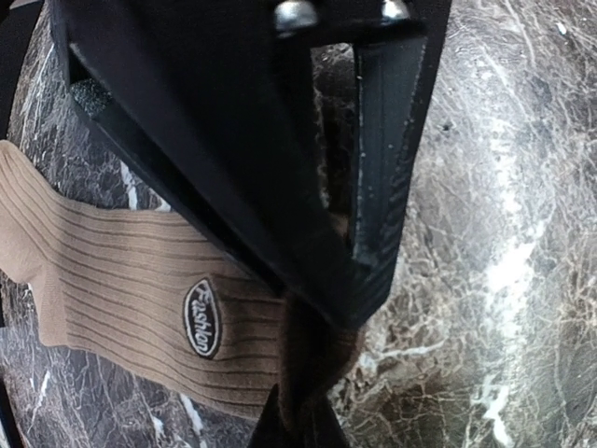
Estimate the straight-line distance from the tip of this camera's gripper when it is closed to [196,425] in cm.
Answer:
5.3

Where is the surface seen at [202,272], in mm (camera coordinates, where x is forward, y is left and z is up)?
(106, 30, -16)

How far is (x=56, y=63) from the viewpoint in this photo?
0.169 metres

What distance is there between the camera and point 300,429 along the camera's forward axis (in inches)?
2.62

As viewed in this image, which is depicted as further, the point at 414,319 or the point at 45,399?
the point at 45,399

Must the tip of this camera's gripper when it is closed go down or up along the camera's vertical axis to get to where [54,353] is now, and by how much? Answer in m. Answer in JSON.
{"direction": "down", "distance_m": 0.024}

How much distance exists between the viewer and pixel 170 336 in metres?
0.111

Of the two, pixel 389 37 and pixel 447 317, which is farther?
pixel 447 317

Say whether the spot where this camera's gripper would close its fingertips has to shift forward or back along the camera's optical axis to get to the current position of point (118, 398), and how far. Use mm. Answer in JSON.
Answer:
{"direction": "forward", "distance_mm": 34}

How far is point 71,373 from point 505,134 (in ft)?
0.758

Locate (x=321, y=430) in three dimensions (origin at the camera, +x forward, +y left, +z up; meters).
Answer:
(0.063, -0.007, -0.047)

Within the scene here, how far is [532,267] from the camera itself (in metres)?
0.075

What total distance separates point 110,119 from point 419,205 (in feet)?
0.280

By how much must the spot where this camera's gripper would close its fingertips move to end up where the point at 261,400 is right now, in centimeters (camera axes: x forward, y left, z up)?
(0.4, 1.2, -0.5)

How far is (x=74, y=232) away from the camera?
0.136 m

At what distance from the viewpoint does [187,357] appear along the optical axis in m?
0.107

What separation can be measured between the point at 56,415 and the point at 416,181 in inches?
9.84

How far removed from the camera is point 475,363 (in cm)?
7.9

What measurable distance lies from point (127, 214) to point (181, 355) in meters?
0.063

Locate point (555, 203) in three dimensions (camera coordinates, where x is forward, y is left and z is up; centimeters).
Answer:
(7.3, -8.0, 0.6)

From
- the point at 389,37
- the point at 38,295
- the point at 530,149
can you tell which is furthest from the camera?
the point at 38,295

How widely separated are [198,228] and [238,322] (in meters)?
0.036

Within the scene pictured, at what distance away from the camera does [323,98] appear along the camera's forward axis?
99mm

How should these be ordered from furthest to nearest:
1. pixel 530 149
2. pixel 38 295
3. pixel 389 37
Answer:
pixel 38 295 > pixel 530 149 > pixel 389 37

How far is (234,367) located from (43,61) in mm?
267

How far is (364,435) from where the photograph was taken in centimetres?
8.9
